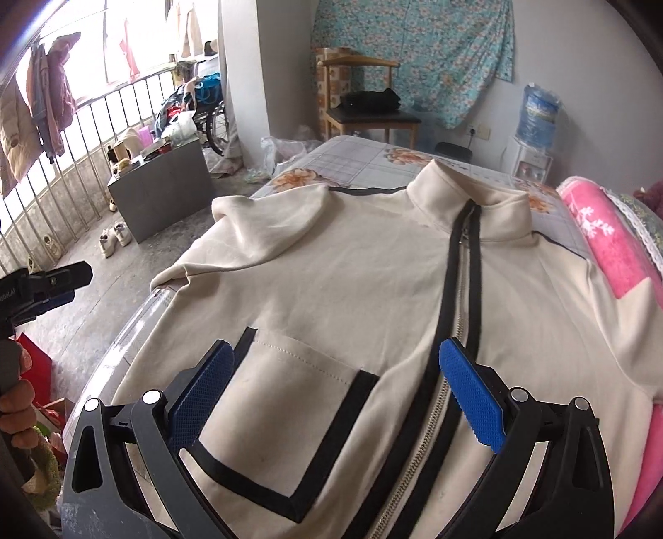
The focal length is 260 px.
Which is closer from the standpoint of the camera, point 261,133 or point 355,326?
point 355,326

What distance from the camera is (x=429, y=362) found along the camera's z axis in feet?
0.52

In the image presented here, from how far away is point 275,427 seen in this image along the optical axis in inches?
5.06

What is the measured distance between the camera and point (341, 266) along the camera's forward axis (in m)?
0.22

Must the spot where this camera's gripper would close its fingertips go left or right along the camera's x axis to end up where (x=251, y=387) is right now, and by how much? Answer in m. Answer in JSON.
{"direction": "left", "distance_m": 0.058}

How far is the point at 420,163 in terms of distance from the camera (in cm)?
41.8

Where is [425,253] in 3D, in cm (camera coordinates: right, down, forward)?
(8.3, -1.8, 23.5)

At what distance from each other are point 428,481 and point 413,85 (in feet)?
5.83

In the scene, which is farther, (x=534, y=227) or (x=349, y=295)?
(x=534, y=227)

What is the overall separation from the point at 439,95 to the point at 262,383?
5.706 ft

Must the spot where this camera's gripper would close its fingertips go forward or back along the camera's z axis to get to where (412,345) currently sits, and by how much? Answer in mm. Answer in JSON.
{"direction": "forward", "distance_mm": 39}

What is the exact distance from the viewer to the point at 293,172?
0.38 metres

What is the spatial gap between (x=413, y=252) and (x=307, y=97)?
5.514 feet

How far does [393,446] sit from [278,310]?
0.421 ft

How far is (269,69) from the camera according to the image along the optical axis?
1.06 m

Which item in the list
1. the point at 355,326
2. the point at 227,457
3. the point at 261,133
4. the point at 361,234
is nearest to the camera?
the point at 227,457

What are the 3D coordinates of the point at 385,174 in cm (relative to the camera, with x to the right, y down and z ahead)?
(7.4, -15.5, 37.9)

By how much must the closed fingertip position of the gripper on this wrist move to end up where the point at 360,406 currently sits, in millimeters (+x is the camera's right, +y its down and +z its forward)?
(12, 47, 14)

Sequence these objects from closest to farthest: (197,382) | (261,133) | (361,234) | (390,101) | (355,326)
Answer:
(197,382), (355,326), (361,234), (390,101), (261,133)

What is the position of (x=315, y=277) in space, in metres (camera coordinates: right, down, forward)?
(-0.020, 0.004, 0.215)

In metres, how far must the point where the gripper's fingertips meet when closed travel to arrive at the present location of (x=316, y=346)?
0.05

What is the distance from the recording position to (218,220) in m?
0.29

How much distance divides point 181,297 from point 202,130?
185.4 centimetres

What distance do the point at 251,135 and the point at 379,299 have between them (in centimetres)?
152.1

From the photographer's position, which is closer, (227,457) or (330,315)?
(227,457)

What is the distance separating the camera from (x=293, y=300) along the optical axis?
199 millimetres

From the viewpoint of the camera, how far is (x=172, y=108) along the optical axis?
3.955 ft
